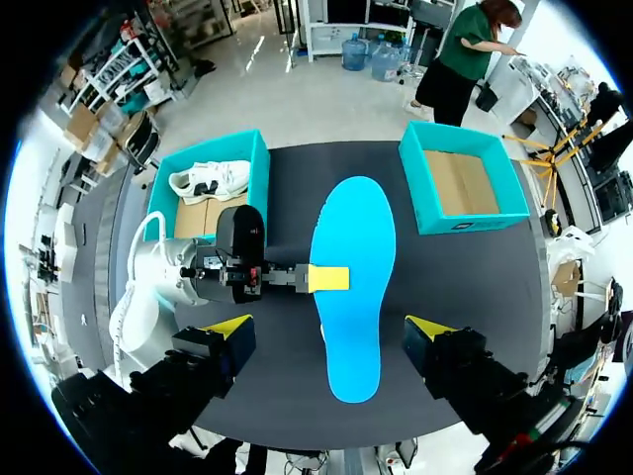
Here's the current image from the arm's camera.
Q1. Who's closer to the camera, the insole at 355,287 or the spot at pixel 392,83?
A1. the insole at 355,287

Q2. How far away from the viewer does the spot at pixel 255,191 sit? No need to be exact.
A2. about 467 millimetres

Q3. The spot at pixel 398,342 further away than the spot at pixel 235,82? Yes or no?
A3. no

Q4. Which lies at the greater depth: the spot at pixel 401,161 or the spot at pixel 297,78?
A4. the spot at pixel 297,78

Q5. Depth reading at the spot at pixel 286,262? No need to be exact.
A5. about 539 millimetres

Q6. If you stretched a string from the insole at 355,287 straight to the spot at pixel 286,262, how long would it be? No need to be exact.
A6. about 365 millimetres

